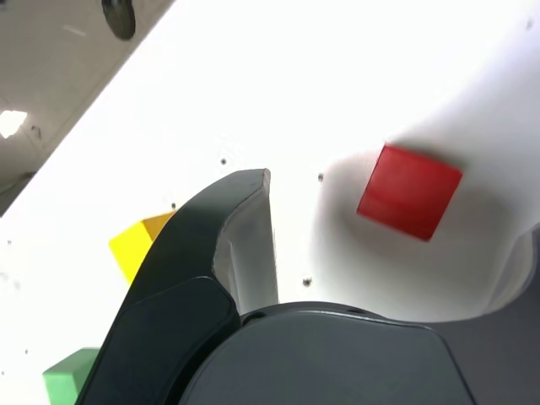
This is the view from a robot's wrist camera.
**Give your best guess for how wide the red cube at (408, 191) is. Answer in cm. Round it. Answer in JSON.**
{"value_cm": 4}

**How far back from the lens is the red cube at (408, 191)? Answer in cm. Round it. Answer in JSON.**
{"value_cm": 18}

